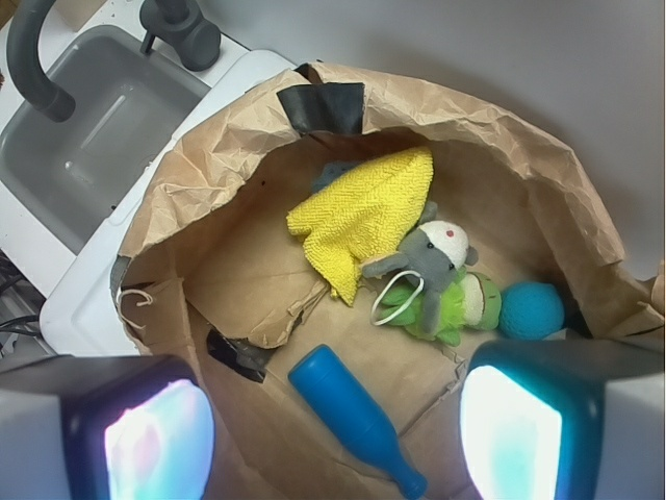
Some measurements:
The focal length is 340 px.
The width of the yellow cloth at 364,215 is 54 mm.
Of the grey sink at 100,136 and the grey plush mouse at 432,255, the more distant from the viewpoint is the grey sink.
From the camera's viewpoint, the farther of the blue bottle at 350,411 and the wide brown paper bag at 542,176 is the blue bottle.
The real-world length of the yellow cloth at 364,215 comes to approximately 87 mm.
